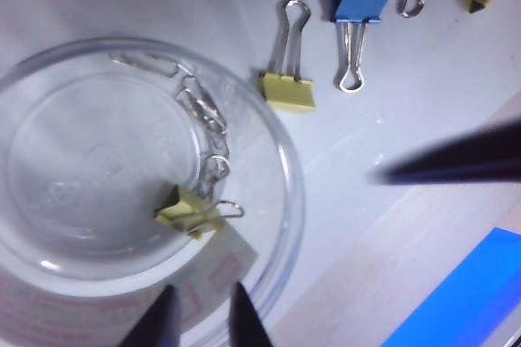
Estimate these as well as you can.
A caption banner slides in from one edge of the photo. From which edge, top or bottom, must it come to cover the stray teal binder clip located at (x=359, y=7) before the yellow clip located at (x=284, y=92)? Answer: Top.
Suppose the image were accidentally flipped left-to-right. On which side of centre would the stray teal binder clip located at (x=359, y=7) then be, left or right? Answer: Left.
